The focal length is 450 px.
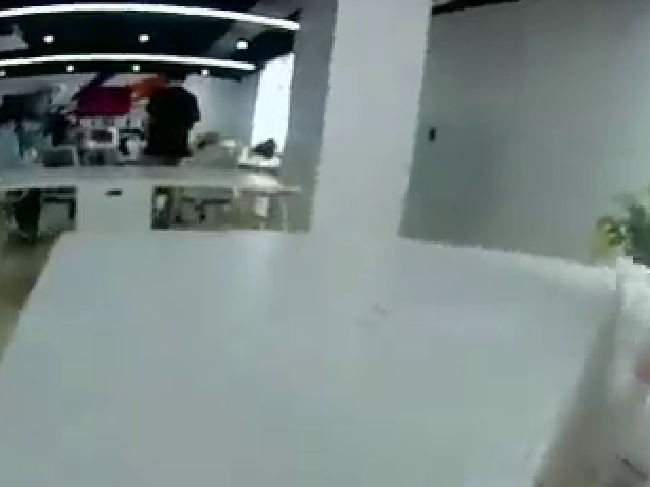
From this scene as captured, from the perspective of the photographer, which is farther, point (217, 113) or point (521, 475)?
point (217, 113)

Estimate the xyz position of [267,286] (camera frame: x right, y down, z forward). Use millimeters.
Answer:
(-86, 66, 675)

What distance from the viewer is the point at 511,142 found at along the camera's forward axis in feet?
9.098

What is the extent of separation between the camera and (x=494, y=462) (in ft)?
1.039

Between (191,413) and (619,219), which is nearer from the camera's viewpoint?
(191,413)

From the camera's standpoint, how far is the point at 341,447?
31.6cm

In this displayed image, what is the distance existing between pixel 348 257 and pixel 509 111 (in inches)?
94.88

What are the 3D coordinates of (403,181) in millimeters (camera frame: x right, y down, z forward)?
(530, -432, 3004)

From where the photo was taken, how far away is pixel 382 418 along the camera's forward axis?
0.364 meters

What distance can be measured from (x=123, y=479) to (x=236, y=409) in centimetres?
12.0

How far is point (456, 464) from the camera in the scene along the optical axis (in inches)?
12.22

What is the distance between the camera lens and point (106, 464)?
0.827 feet

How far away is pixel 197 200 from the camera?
12.069 feet

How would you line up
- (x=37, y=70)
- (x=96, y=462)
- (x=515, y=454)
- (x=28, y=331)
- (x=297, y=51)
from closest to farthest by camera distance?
1. (x=96, y=462)
2. (x=515, y=454)
3. (x=28, y=331)
4. (x=297, y=51)
5. (x=37, y=70)

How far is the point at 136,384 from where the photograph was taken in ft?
1.175

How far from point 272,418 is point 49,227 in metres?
3.862

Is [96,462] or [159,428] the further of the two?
[159,428]

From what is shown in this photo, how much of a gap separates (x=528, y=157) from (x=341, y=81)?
125.3cm

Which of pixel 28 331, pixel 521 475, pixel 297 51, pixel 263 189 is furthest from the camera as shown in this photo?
pixel 297 51

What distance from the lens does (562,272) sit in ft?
4.060

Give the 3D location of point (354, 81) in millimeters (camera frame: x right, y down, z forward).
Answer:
(198, -1021, 2684)

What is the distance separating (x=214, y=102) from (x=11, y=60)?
2.652m

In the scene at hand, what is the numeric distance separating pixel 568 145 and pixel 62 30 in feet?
17.398
